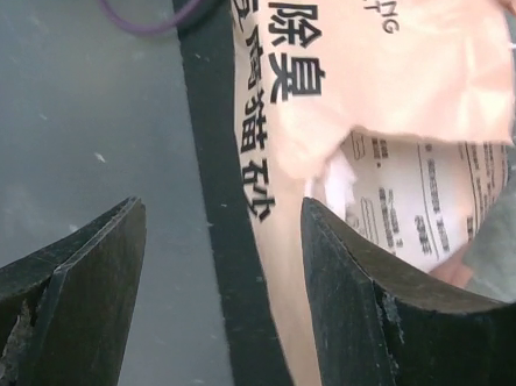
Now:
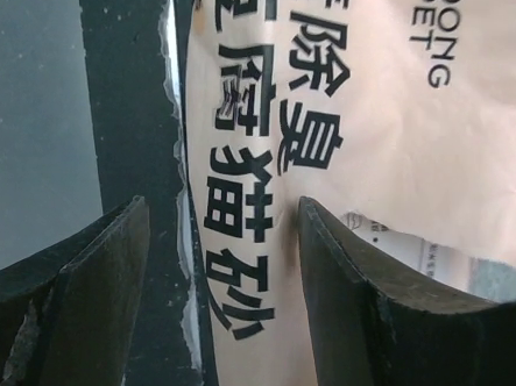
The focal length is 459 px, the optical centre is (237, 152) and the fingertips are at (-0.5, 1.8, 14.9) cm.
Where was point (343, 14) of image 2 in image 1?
out of view
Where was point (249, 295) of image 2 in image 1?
[266, 184]
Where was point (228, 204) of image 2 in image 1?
[250, 130]
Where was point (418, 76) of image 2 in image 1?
[376, 29]
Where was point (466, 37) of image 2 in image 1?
out of view
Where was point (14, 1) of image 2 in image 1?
[140, 61]
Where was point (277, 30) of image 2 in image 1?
[259, 15]
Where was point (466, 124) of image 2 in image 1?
[416, 52]
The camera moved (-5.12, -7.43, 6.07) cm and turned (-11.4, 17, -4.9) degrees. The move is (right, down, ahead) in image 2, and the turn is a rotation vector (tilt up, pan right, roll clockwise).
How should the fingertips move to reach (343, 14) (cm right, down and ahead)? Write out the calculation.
Same point in image 1: out of view, so can't triangulate
Estimated depth ≈ 14.2 cm
Right of the camera = (x - centre x) × depth / focal length = (343 - 237) × 14.2 / 459 = 3.3 cm
Down from the camera = (y - centre y) × depth / focal length = (14 - 152) × 14.2 / 459 = -4.3 cm
Offset = (right, down, depth) - fingertips = (3.3, -4.3, 14.2) - (-0.5, 1.8, 14.9) = (3.8, -6.1, -0.7) cm
Between the fingers? no
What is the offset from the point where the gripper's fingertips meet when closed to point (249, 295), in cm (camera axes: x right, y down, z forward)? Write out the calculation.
Same point in image 1: (266, 184)
Lens distortion: small
With the camera's turn undone = (266, 184) rotated by (11.4, -17, 4.9) degrees = (128, 88)
Parallax in y = 88 - 295 = -207 px
Pixels from centre = 88 - 152 = -64 px
Depth = (focal length × move down - pixels from centre × move ahead) / parallax = (459 × (-7.43) - (-64) × 6.07) / (-207) = (-3410.37 - (-388.48)) / (-207) = -3021.89 / (-207) = 14.6 cm
Right of the camera = (x - centre x) × depth / focal length = (249 - 237) × 14.6 / 459 = 0.4 cm
Down from the camera = (y - centre y) × depth / focal length = (295 - 152) × 14.6 / 459 = 4.5 cm
Offset = (right, down, depth) - fingertips = (0.4, 4.5, 14.6) - (-0.5, 1.8, 14.9) = (0.9, 2.7, -0.3) cm
Between the fingers? maybe
